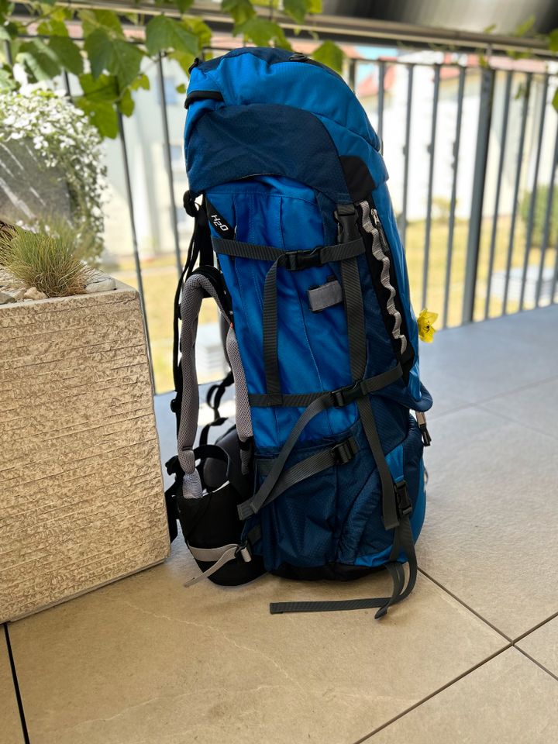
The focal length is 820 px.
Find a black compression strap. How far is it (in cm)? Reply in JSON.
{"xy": [298, 429], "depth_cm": 114.3}
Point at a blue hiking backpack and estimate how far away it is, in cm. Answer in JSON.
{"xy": [297, 335], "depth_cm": 113.2}
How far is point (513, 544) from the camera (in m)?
1.29
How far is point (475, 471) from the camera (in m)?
1.51
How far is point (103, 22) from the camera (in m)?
1.65
